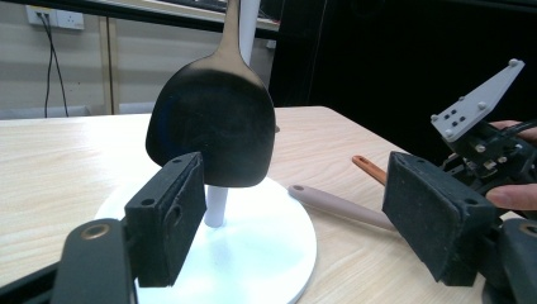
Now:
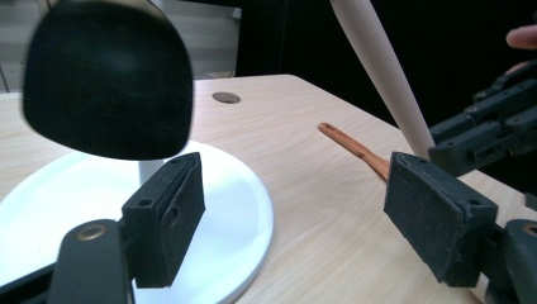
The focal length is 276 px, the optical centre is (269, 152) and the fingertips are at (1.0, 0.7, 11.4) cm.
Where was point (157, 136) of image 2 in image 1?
[241, 168]
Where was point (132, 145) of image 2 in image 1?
[221, 174]
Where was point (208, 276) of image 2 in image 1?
[262, 292]
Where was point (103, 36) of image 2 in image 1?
[210, 92]
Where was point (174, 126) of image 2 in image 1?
[256, 161]
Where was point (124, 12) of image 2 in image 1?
[227, 77]
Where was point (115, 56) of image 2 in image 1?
[217, 107]
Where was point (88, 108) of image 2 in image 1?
[192, 144]
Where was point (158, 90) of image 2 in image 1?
[246, 133]
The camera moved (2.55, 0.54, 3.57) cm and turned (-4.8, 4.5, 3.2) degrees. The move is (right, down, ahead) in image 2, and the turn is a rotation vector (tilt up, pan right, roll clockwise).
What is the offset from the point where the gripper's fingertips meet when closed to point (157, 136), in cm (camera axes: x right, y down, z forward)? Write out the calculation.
Match in image 1: (241, 168)
Lens distortion: small
With the camera's turn undone = (241, 168) rotated by (4.8, -4.5, -3.2) degrees = (219, 147)
Disparity in x = 219 - 157 = 62 px
Pixels from centre = 219 - 269 = -50 px
Depth = (focal length · move right - pixels from centre · move ahead) / disparity = (276 · 2.55 - (-50) · 3.57) / 62 = (703.8 - (-178.5)) / 62 = 882.3 / 62 = 14.2 cm
Right of the camera = (x - centre x) · depth / focal length = (157 - 269) · 14.2 / 276 = -5.8 cm
Down from the camera = (y - centre y) · depth / focal length = (136 - 152) · 14.2 / 276 = -0.8 cm
Offset = (right, down, depth) - fingertips = (-5.8, -0.8, 14.2) - (1.0, 0.7, 11.4) = (-6.8, -1.5, 2.8) cm
If I closed now, would that point be between the fingertips? no
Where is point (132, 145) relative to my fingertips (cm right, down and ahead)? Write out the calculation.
Match in image 1: (221, 174)
Lens distortion: small
With the camera's turn undone = (221, 174) rotated by (4.8, -4.5, -3.2) degrees = (199, 154)
Disparity in x = 199 - 132 = 67 px
Pixels from centre = 199 - 269 = -70 px
Depth = (focal length · move right - pixels from centre · move ahead) / disparity = (276 · 2.55 - (-70) · 3.57) / 67 = (703.8 - (-249.9)) / 67 = 953.7 / 67 = 14.2 cm
Right of the camera = (x - centre x) · depth / focal length = (132 - 269) · 14.2 / 276 = -7.0 cm
Down from the camera = (y - centre y) · depth / focal length = (145 - 152) · 14.2 / 276 = -0.4 cm
Offset = (right, down, depth) - fingertips = (-7.0, -0.4, 14.2) - (1.0, 0.7, 11.4) = (-8.0, -1.1, 2.8) cm
If I closed now, would that point be between the fingertips? no
